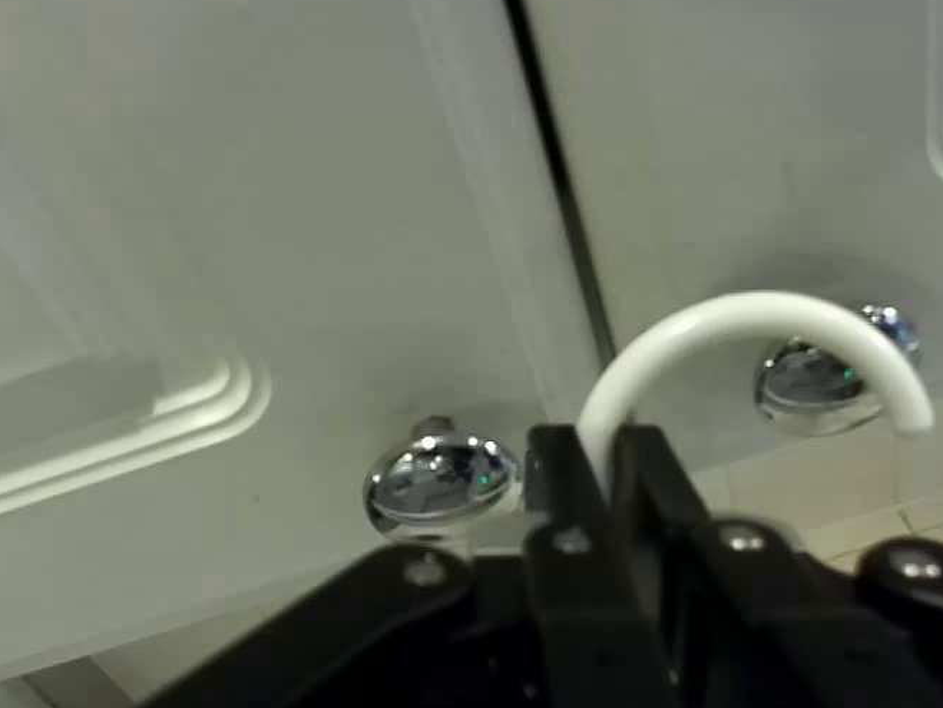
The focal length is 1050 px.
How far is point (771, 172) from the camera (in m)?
0.18
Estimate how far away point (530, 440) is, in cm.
16.5
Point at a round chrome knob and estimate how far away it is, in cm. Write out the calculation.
Pixel: (443, 476)
Edge pixels: (380, 531), (485, 438)
Size in the image = √((485 - 380)² + (531 - 438)²) = 140 px
Real size ≈ 2.8 cm
Distance from the camera = focal length · real size / size in the image = 1050 · 2.8 / 140 = 21.0 cm
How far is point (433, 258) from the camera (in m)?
0.18
